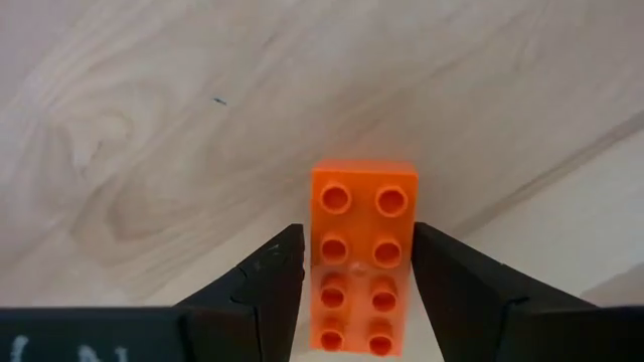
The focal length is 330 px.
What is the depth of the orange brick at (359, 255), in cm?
10.1
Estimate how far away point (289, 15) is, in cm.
10.7
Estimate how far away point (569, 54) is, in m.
0.10
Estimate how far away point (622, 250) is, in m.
0.12
